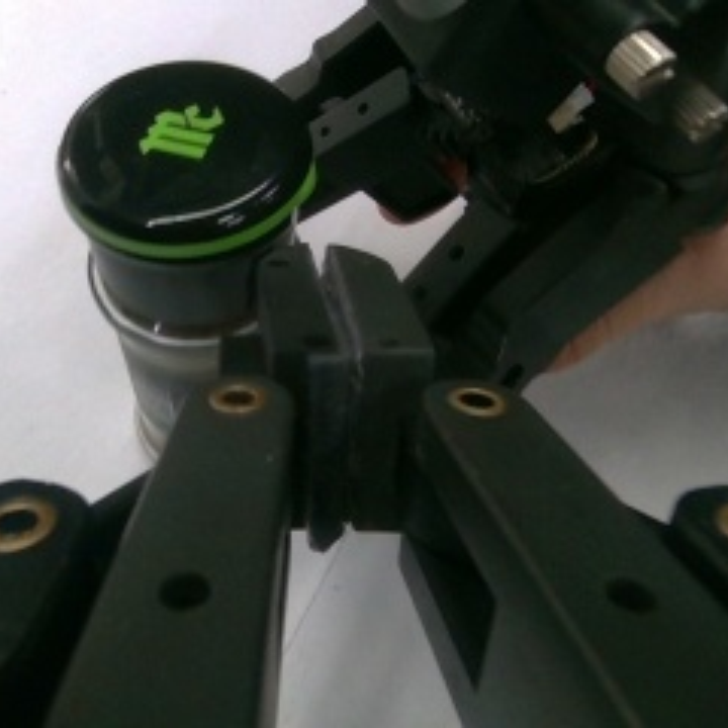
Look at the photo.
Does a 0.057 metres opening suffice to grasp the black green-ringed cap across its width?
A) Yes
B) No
A
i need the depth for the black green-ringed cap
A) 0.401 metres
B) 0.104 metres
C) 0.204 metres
B
